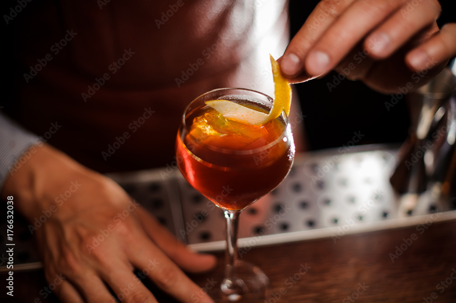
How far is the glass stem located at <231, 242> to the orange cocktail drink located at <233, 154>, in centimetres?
9.0 cm
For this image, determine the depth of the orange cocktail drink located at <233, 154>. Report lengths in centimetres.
37.1 cm
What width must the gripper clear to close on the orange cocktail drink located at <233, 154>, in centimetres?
8.4 cm
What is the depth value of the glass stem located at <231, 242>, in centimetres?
42.8 cm
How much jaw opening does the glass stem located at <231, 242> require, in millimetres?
8 mm
